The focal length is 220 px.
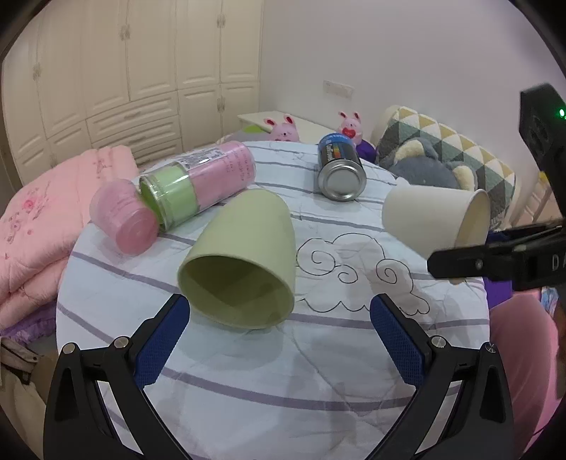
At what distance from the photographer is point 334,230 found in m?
0.24

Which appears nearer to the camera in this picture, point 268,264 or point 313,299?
point 268,264

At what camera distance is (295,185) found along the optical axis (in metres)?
0.30

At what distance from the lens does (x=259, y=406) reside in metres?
0.11

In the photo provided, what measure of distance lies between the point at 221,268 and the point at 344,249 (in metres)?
0.12

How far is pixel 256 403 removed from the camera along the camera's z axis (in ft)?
0.36

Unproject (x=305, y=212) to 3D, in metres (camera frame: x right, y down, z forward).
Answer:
(0.032, -0.025, 0.261)

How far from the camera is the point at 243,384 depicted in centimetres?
12.0

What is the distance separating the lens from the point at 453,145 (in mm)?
634

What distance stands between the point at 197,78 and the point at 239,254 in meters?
1.94

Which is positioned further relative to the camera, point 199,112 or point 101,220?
point 199,112

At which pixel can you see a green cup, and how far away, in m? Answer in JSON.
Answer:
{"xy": [244, 255], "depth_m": 0.113}

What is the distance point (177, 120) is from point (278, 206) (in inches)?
72.77

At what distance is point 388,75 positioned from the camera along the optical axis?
2.756ft

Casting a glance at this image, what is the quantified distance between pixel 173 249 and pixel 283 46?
187.5cm

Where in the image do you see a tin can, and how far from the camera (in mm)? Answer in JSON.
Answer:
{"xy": [340, 170], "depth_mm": 254}

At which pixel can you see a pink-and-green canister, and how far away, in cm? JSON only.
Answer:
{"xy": [202, 184], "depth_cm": 21.7}

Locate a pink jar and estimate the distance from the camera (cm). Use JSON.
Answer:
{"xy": [124, 216], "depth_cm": 16.8}

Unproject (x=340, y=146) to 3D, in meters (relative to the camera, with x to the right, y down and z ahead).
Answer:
(0.087, -0.120, 0.279)

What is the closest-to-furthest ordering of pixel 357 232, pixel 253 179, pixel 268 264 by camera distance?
1. pixel 268 264
2. pixel 357 232
3. pixel 253 179

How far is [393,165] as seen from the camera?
76.3cm
